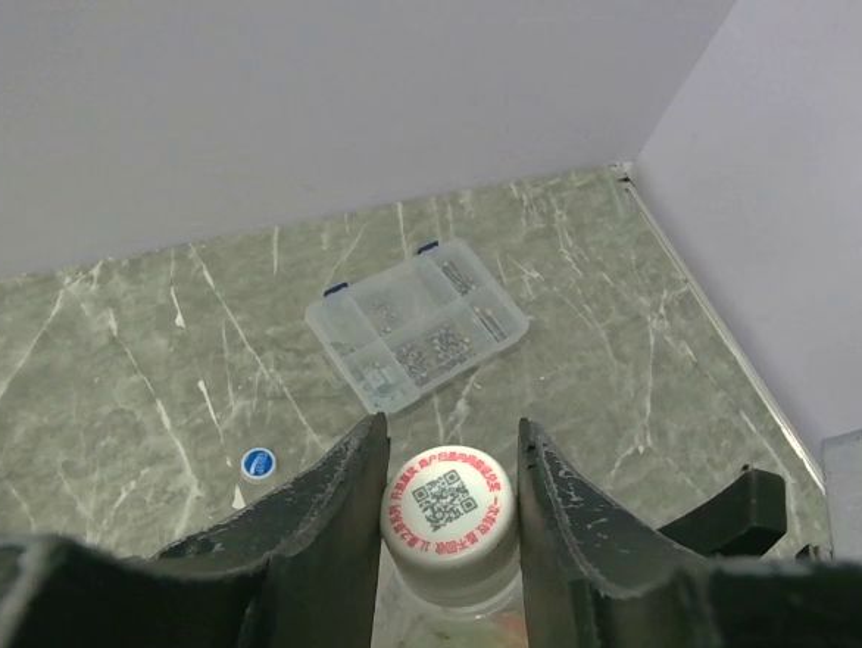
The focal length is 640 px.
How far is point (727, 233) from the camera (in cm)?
83.1
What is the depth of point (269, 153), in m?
0.623
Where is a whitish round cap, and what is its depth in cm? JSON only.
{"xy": [447, 501], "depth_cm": 12.7}
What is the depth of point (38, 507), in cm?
51.9
